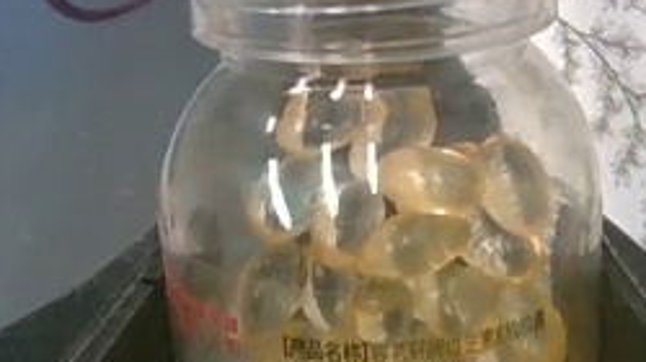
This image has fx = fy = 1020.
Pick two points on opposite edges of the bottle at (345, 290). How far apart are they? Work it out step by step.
Actual size ≈ 4.6 cm
Edges: (170, 293), (596, 287)
Size in pixels = √((596 − 170)² + (293 − 287)²) = 426 px
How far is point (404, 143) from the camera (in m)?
0.097
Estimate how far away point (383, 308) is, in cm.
9.6
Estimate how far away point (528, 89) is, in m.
0.106
